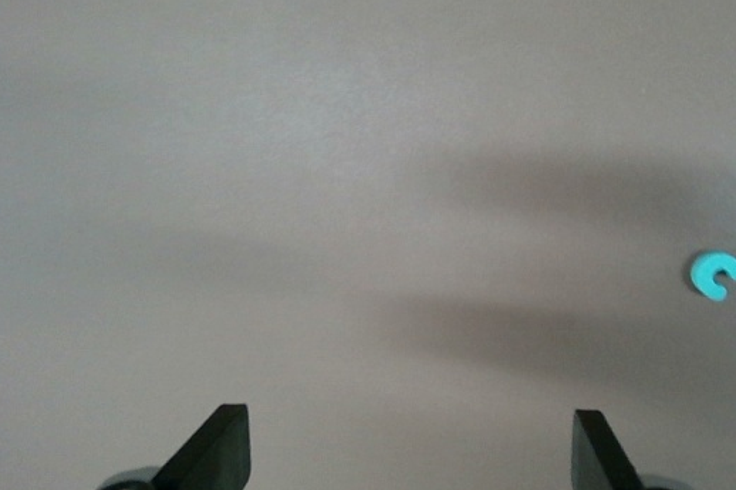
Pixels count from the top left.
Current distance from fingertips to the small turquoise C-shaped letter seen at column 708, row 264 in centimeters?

20.0

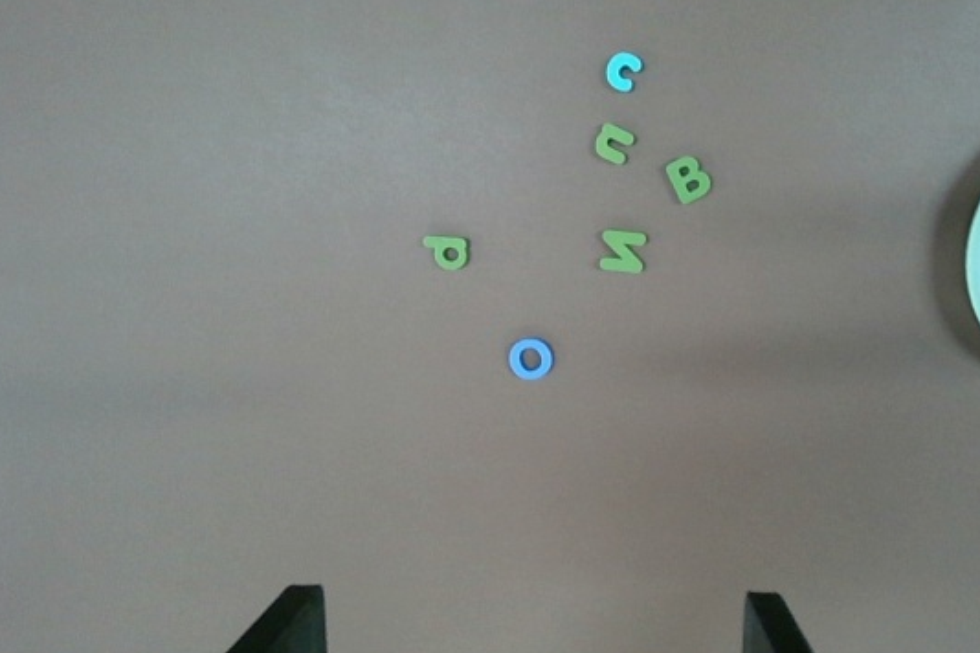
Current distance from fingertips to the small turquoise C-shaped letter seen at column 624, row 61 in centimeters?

42.6

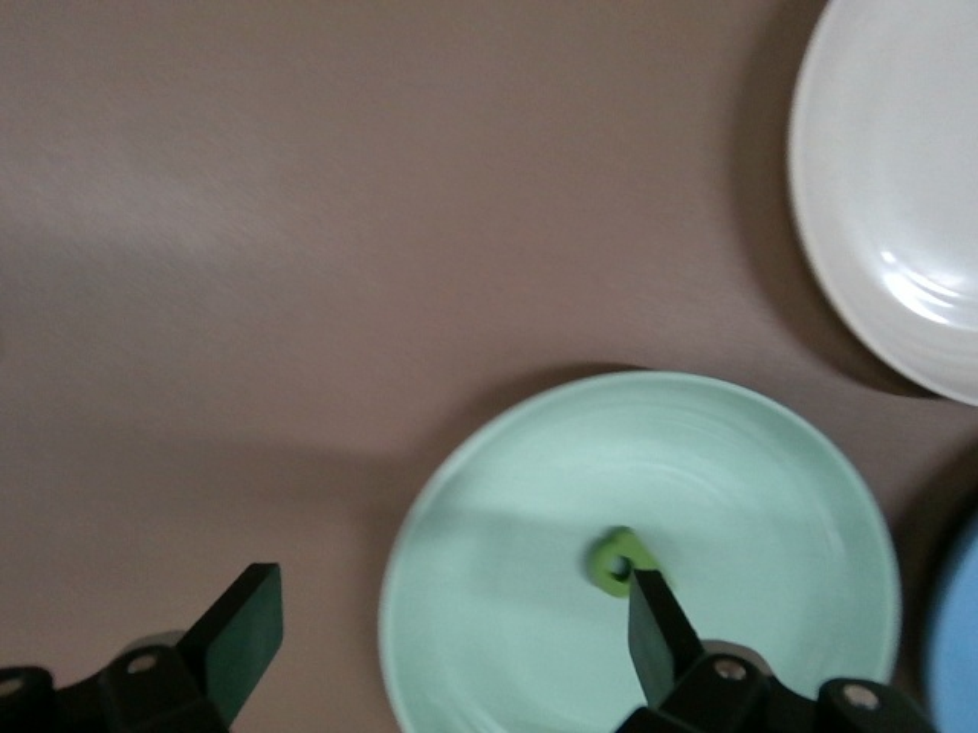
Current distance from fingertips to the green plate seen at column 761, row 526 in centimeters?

14.3

